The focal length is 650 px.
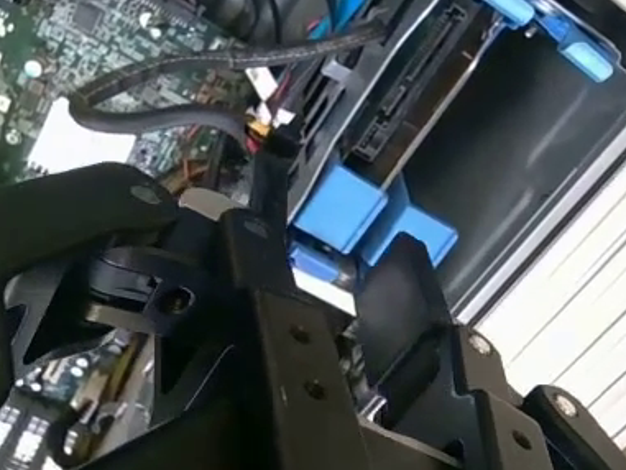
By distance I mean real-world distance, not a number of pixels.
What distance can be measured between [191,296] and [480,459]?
51 mm

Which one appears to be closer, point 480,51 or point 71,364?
point 480,51

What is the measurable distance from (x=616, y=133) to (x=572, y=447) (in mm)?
121

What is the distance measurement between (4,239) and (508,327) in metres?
0.398

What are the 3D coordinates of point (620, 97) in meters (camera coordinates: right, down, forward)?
(0.096, -0.043, 0.204)

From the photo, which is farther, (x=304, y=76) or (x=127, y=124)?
(x=304, y=76)

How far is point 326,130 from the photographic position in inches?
9.24

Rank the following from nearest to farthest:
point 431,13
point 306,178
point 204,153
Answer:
1. point 431,13
2. point 306,178
3. point 204,153

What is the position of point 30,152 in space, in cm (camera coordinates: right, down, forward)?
(-15.2, -4.5, 35.0)

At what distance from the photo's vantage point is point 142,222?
4.05 inches

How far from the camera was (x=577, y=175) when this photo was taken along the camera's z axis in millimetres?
206

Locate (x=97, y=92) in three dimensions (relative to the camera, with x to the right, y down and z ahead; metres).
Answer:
(-0.060, -0.040, 0.182)

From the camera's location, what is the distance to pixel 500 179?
0.250m

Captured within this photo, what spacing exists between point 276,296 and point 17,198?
40mm

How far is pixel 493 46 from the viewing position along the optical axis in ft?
1.017

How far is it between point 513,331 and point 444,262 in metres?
0.209

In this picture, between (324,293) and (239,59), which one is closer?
(239,59)

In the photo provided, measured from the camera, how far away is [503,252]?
8.78 inches

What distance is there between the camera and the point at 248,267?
10.4 centimetres

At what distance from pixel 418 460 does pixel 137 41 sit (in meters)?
0.283

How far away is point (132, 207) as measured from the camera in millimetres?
104

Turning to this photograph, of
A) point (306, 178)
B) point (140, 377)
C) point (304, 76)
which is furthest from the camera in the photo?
point (140, 377)

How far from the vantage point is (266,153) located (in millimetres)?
151
